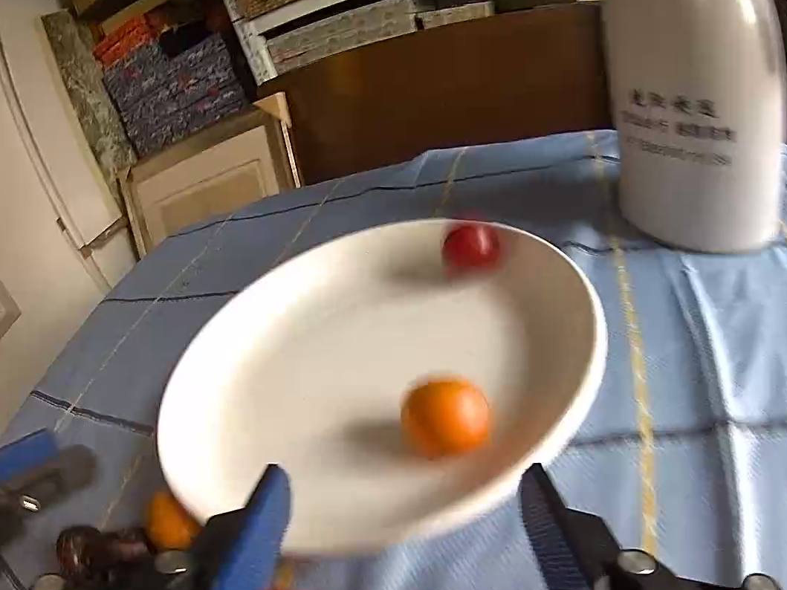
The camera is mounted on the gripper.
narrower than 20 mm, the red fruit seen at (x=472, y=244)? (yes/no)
No
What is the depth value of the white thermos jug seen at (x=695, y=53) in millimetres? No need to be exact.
191
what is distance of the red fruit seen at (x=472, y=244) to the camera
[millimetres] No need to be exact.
290
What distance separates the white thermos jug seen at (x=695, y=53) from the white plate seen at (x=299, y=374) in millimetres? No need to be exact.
327
